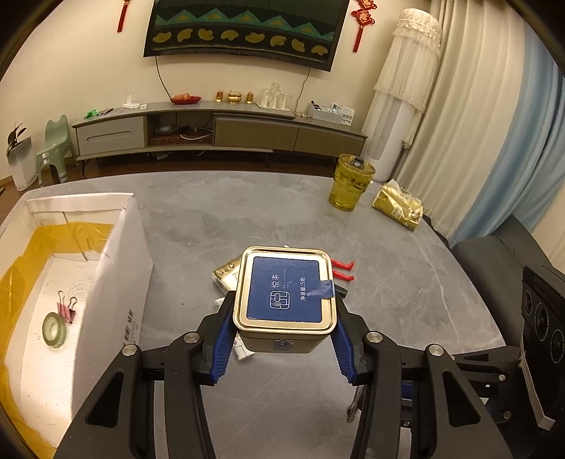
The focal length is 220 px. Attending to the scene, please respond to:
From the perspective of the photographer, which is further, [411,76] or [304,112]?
[304,112]

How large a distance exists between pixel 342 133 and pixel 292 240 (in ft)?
4.71

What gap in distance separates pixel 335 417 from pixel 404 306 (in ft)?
0.71

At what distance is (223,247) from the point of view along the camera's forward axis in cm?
33.0

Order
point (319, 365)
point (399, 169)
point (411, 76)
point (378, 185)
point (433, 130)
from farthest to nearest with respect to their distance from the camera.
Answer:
point (399, 169), point (433, 130), point (411, 76), point (378, 185), point (319, 365)

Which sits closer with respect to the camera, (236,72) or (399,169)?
(236,72)

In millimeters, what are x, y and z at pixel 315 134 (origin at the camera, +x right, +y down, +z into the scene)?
(237, -760, 1429)

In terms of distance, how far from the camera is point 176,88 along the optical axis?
1.21 m

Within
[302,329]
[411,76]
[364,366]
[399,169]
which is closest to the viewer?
[364,366]

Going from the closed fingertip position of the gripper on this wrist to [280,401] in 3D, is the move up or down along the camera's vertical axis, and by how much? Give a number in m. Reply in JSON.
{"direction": "down", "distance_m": 0.138}

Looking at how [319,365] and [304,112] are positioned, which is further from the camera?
[304,112]

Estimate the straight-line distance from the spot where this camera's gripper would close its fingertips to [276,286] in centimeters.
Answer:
3.1

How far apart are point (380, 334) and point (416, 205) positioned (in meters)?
0.53

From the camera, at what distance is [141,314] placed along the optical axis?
21.0cm

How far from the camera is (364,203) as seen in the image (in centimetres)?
53.5

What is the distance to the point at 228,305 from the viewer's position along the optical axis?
10.1cm

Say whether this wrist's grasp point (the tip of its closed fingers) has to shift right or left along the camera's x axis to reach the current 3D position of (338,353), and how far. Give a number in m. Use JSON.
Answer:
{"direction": "right", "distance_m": 0.026}

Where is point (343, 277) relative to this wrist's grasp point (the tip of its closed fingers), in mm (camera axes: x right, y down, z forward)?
(96, 24, 196)

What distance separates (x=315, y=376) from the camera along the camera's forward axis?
212 mm

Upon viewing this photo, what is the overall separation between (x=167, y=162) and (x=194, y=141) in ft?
0.98

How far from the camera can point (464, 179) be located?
1139mm

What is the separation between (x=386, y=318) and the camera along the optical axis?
0.948 feet

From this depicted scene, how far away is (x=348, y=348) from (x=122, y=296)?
7.72 inches

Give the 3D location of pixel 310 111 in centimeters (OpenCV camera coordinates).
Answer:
(23.5, -105.7, 155.9)

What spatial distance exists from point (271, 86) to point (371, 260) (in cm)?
163.7

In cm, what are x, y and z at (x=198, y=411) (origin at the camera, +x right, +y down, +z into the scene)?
(-2.4, 5.0, 4.5)

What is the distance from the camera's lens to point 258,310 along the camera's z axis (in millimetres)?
94
